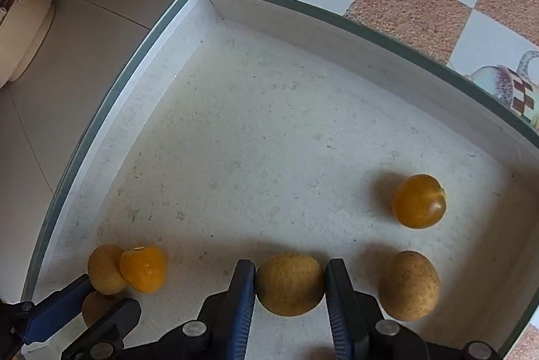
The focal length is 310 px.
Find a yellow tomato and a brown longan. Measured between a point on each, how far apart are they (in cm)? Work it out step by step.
Yellow tomato: pixel (418, 200), depth ~ 10.9 cm
Brown longan: pixel (290, 284), depth ~ 10.9 cm
Offset across the image ~ 5.6 cm
Depth offset = 10.9 - 10.9 = 0.0 cm
Straight-line distance = sqrt(offset across the image**2 + depth offset**2) = sqrt(5.6**2 + 0.0**2) = 5.6 cm
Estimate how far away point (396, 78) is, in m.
0.123
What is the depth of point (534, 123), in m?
0.116
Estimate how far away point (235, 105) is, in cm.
15.4
